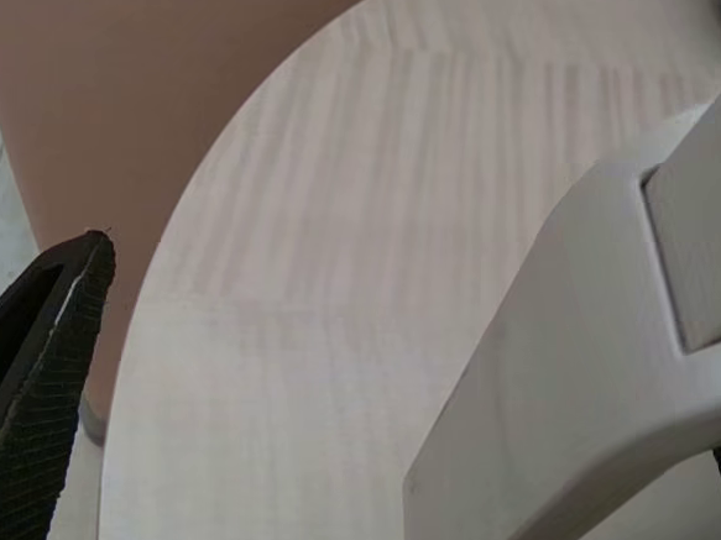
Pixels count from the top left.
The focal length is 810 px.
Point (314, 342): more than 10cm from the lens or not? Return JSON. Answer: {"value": true}
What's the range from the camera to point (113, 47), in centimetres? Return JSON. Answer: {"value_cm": 52.1}
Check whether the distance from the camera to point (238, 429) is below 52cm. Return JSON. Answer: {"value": true}
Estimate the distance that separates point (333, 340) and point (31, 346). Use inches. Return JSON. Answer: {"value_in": 6.6}
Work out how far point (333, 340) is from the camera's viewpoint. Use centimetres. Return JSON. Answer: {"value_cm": 26.2}
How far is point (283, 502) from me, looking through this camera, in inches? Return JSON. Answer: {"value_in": 9.0}
